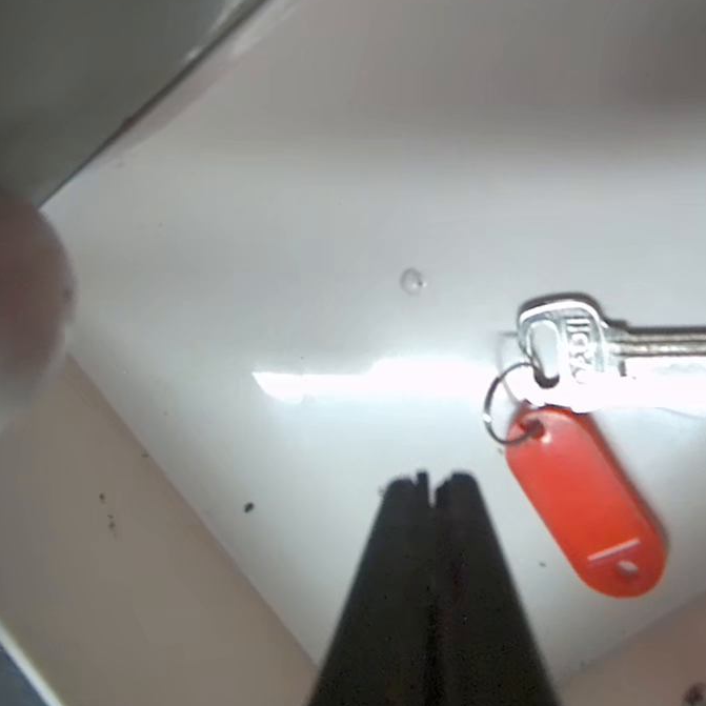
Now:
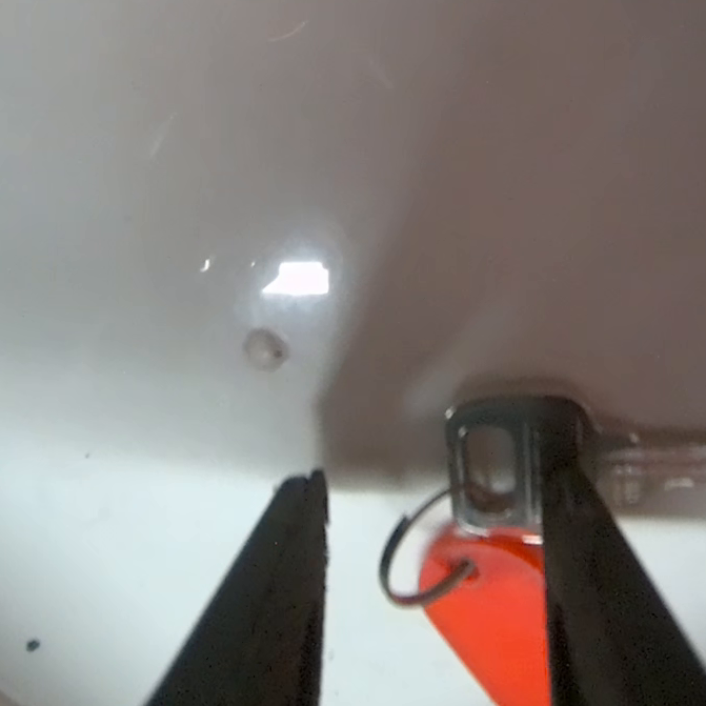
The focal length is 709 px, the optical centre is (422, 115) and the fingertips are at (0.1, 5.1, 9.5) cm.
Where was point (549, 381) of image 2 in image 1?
[576, 298]
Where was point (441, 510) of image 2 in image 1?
[517, 378]
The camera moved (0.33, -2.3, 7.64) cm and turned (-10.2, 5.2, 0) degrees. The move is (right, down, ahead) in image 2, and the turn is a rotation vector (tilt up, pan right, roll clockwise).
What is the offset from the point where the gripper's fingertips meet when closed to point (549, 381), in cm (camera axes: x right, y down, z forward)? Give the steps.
In image 1: (576, 298)
Lens distortion: small
Corrected for the turn = (576, 298) rotated by (10.2, -5.2, 0) degrees = (506, 166)
Shift in y = 166 - 381 = -215 px
Pixels from centre = 166 - 115 = 51 px
Depth = (focal length * move down - pixels from centre * move ahead) / shift = (709 * (-2.3) - 51 * 7.64) / (-215) = (-1630.7 - 389.64) / (-215) = -2020.34 / (-215) = 9.4 cm
Right of the camera ≈ 1.7 cm
Down from the camera ≈ 3.3 cm
Offset = (right, down, depth) - fingertips = (1.7, 3.3, 9.4) - (0.1, 5.1, 9.5) = (1.6, -1.8, -0.1) cm
Between the fingers? maybe
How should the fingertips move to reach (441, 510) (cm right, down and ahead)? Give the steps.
In image 1: (517, 378)
Lens distortion: small
Corrected for the turn = (517, 378) rotated by (10.2, -5.2, 0) degrees = (449, 240)
Shift in y = 240 - 510 = -270 px
Pixels from centre = 240 - 115 = 125 px
Depth = (focal length * move down - pixels from centre * move ahead) / shift = (709 * (-2.3) - 125 * 7.64) / (-270) = (-1630.7 - 955) / (-270) = -2585.7 / (-270) = 9.6 cm
Right of the camera ≈ 0.3 cm
Down from the camera ≈ 5.0 cm
Offset = (right, down, depth) - fingertips = (0.3, 5.0, 9.6) - (0.1, 5.1, 9.5) = (0.2, -0.1, 0.1) cm
Between the fingers? yes
